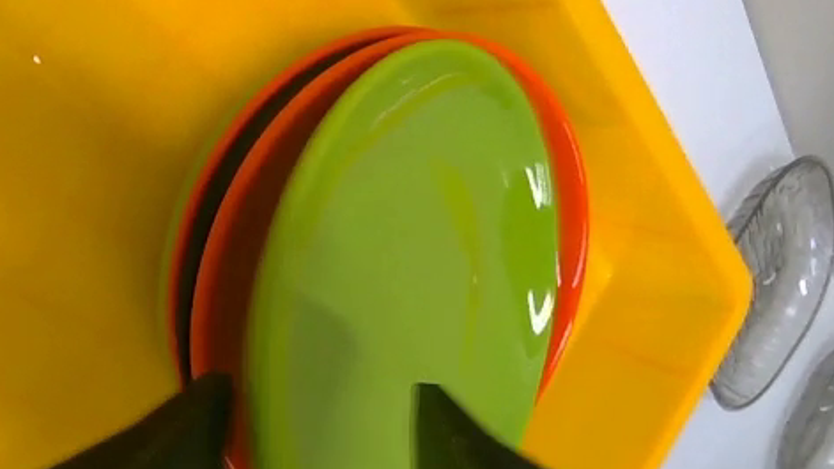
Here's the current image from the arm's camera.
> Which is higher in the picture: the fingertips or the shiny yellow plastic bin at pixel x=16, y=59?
the shiny yellow plastic bin at pixel x=16, y=59
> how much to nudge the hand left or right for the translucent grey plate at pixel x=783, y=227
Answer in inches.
right 10.7
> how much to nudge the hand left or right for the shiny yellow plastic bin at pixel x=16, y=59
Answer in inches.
left 2.8
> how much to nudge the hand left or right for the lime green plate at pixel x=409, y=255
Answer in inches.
right 0.8
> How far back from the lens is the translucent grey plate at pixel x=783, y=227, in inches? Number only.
16.5
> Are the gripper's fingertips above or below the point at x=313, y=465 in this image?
above
